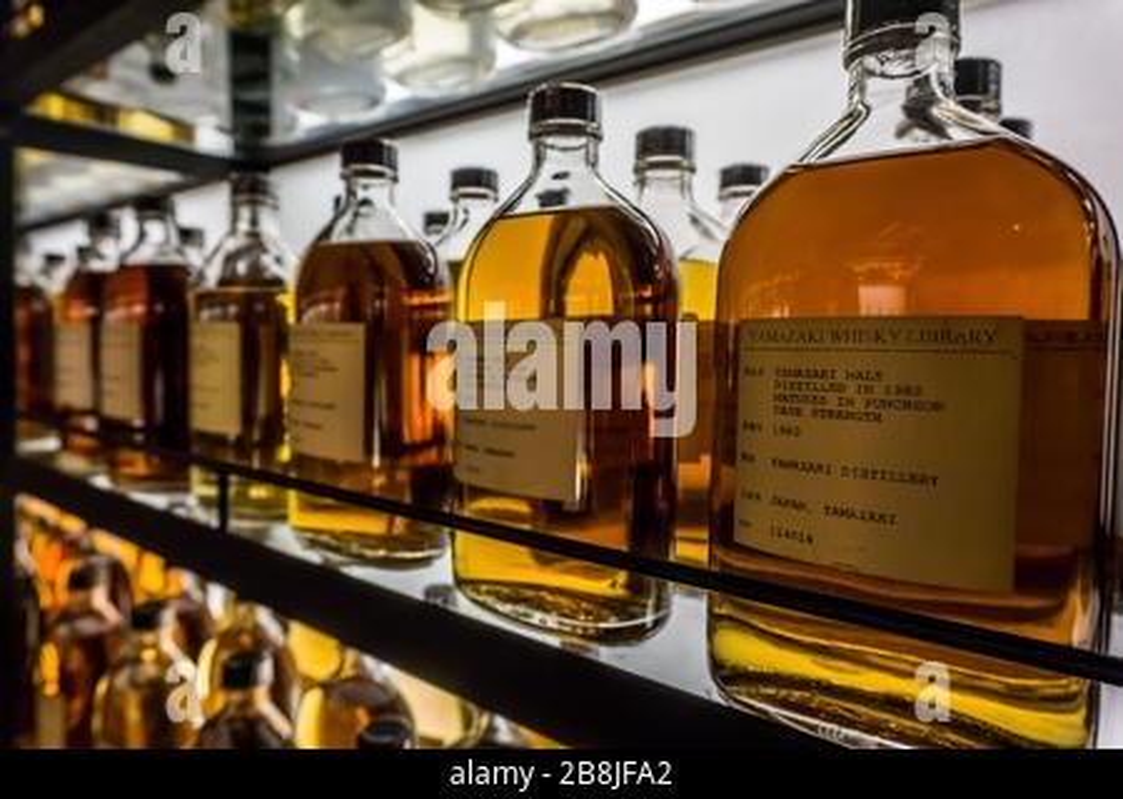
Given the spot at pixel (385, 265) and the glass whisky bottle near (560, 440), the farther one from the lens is the spot at pixel (385, 265).
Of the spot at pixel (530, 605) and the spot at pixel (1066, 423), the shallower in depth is the spot at pixel (1066, 423).
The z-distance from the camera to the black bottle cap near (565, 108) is 423 millimeters.
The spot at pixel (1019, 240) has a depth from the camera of 319 millimeters.
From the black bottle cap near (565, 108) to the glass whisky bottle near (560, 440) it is 126 millimeters.
